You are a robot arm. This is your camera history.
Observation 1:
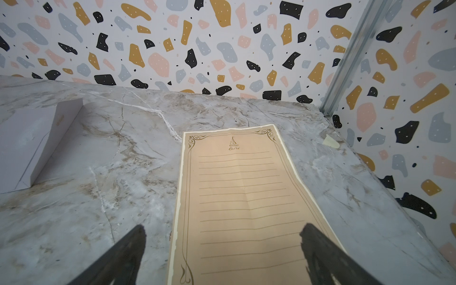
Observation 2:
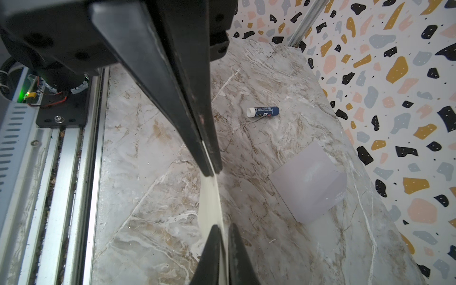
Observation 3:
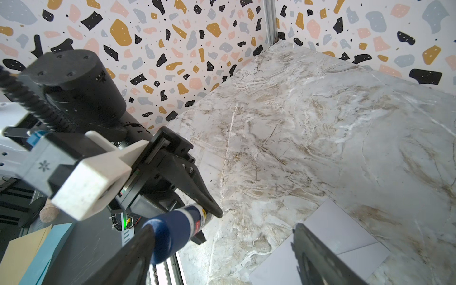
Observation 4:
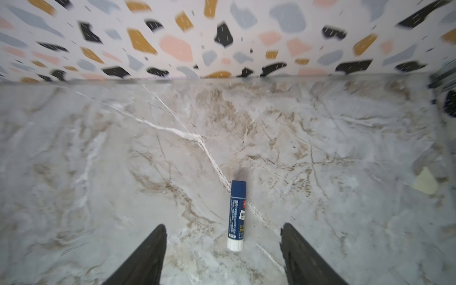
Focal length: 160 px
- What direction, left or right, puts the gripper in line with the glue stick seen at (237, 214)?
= right
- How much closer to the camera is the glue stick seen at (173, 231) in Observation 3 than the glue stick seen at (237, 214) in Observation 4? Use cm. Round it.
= 15
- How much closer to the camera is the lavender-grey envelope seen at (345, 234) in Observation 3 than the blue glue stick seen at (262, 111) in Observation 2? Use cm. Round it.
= 15
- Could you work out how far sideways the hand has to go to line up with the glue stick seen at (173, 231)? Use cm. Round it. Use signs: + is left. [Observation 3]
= 3
